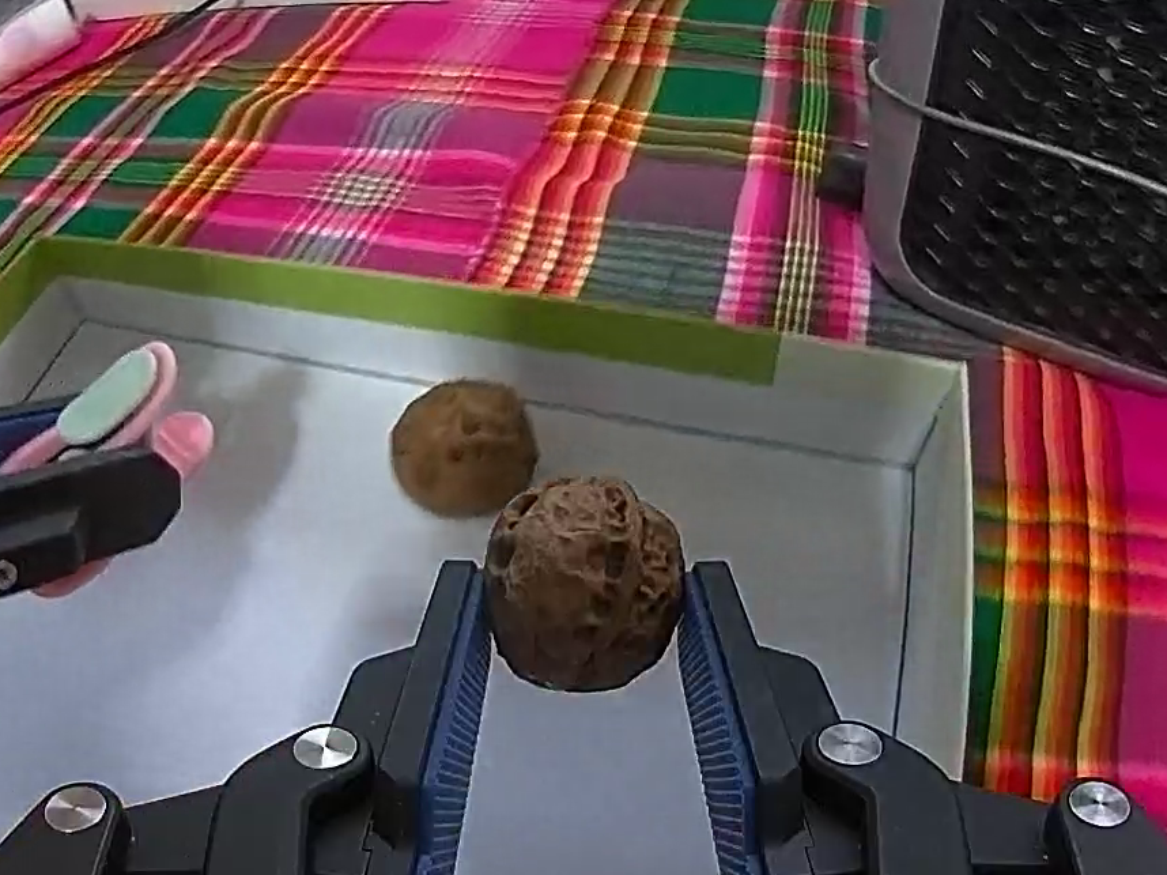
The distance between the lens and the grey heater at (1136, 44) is 12.4 centimetres.
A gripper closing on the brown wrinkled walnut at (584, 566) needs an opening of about 2.6 centimetres.
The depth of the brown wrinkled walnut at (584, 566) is 10.7 centimetres.
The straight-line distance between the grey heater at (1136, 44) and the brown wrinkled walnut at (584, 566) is 13.9 centimetres.
